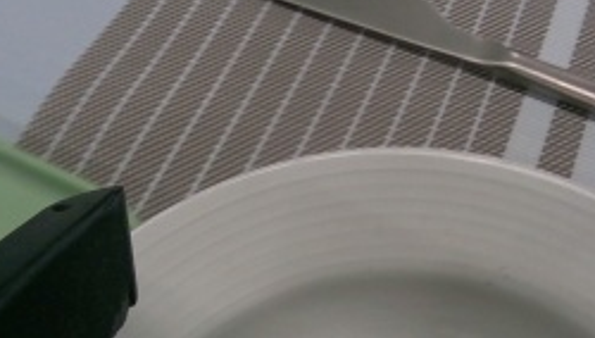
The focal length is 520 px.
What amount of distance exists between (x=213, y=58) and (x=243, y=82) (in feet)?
0.053

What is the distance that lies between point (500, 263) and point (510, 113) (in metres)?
0.068

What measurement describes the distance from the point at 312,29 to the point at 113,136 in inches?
3.19

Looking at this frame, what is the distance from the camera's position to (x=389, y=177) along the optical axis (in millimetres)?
132

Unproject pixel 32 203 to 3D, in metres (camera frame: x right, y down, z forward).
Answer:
(-0.084, 0.011, 0.173)

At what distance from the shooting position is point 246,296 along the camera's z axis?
12.9cm

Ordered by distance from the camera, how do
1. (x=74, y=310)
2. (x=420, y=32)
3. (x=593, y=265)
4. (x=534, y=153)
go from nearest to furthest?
(x=74, y=310)
(x=593, y=265)
(x=534, y=153)
(x=420, y=32)

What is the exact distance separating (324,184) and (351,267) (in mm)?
22

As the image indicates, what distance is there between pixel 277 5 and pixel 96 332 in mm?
150

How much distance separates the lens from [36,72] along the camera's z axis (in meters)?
0.196

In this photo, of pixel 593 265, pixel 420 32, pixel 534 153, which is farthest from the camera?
pixel 420 32

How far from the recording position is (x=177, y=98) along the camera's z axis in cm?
18.7

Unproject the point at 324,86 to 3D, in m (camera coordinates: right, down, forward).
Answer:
(0.010, -0.029, 0.184)

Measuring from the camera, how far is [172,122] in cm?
18.3

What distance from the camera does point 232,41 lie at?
195 mm

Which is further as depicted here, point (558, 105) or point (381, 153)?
point (558, 105)

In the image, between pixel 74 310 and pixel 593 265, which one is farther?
pixel 593 265

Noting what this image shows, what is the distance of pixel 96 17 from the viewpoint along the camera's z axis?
20.4cm

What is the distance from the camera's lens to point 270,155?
17.5 cm

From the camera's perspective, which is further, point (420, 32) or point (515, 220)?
point (420, 32)

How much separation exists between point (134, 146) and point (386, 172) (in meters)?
0.092

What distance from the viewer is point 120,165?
178mm

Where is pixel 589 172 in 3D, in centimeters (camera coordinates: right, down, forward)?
(9.6, 0.1, 16.2)
